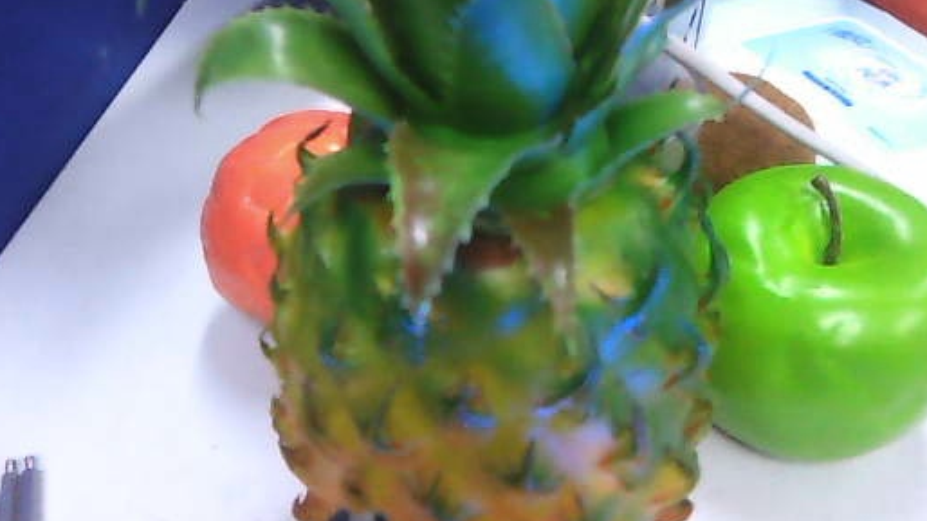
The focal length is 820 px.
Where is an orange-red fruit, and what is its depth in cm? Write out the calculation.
Location: (247, 215)
Edge pixels: (221, 294), (301, 111)
Apparent span = sqrt((301 - 221)**2 + (294 - 111)**2) = 200 px
Real span ~ 6.4 cm
Distance from the camera = focal length * real span / apparent span = 820 * 6.4 / 200 = 26.2 cm
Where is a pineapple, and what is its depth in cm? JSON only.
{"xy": [478, 305], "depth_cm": 13.1}
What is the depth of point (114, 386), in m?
0.271
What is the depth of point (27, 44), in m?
0.342
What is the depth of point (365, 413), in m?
0.143
